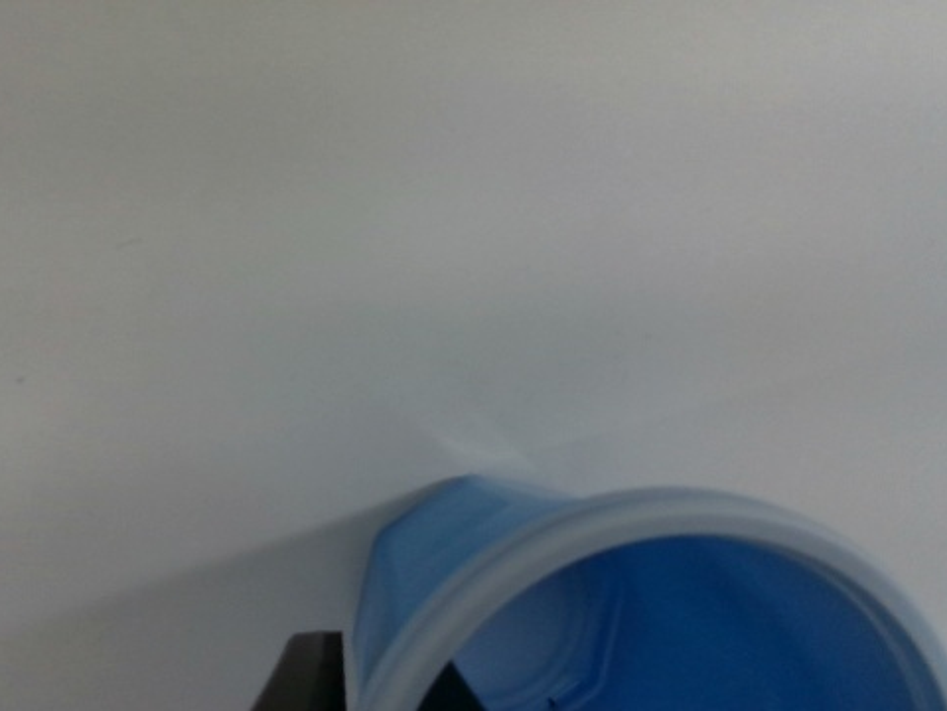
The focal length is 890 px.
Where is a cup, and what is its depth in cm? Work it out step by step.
Pixel: (638, 613)
Edge pixels: (362, 593), (900, 593)
Size in the image = 900 - 362 = 538 px
Actual size: about 9.9 cm
Depth = focal length * actual size / size in the image = 890 * 9.9 / 538 = 16.4 cm
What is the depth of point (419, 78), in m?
0.141
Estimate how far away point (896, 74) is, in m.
0.151
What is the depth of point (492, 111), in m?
0.143
